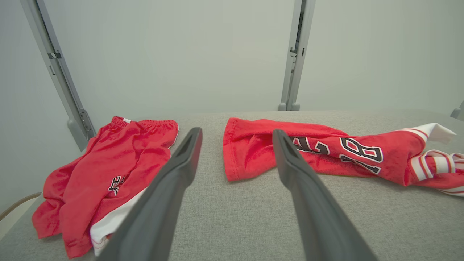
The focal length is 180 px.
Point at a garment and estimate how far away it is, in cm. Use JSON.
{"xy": [94, 184], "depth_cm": 24.0}
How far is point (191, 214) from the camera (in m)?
0.24
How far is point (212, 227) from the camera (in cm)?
22.1
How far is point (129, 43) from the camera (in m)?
0.72
